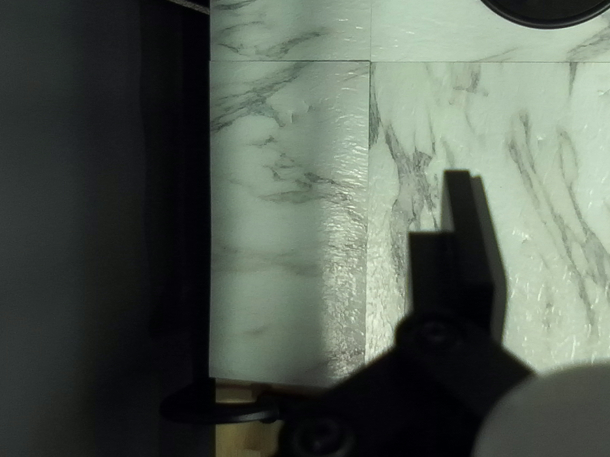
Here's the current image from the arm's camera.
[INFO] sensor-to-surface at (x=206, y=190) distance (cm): 77.5
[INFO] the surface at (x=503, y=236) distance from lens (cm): 62.1
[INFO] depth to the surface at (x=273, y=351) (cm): 70.3
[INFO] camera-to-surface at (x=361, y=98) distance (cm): 64.5
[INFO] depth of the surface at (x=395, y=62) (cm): 63.2
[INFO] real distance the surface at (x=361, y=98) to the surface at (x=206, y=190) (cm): 21.6
